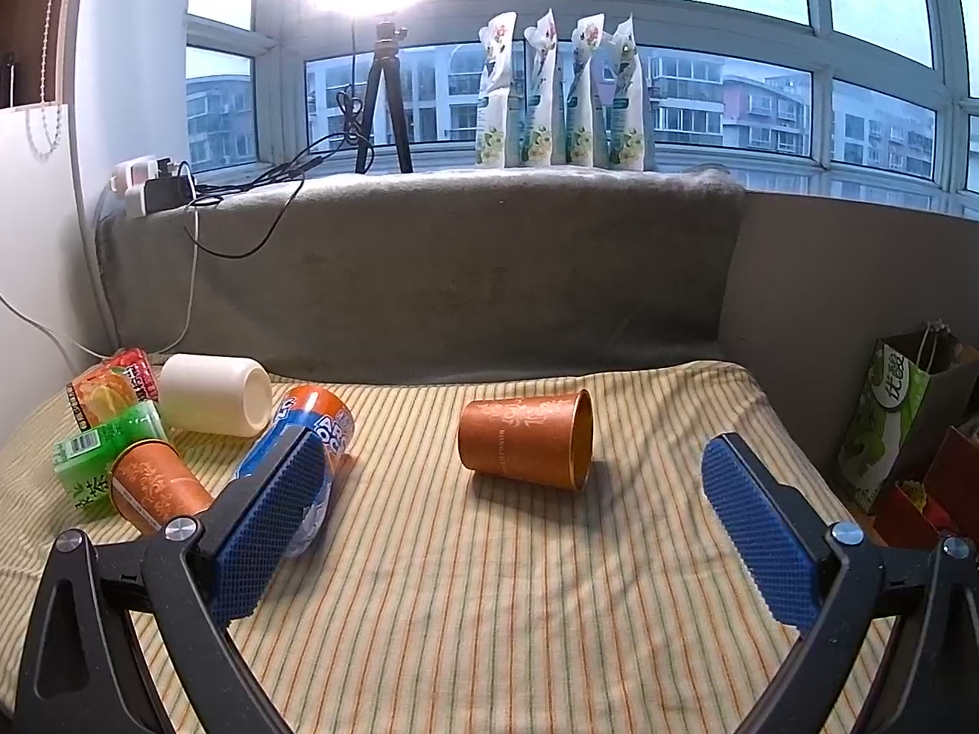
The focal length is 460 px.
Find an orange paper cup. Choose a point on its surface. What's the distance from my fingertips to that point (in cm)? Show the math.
Where the fingertips would meet: at (512, 430), depth ≈ 12.9 cm
Orange paper cup: at (530, 439), depth ≈ 28.7 cm
Ahead = object depth − fingertip depth = 28.7 − 12.9 = 15.8 cm
Right of the fingertips ≈ 1.2 cm
Down from the fingertips ≈ 5.1 cm
Total distance = √(ahead² + right² + down²) = √(15.8² + 1.2² + 5.1²) = 16.6 cm
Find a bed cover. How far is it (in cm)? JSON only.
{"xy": [468, 634], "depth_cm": 19.6}
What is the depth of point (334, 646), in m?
0.183
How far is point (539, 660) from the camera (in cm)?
18.0
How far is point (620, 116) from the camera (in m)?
0.589
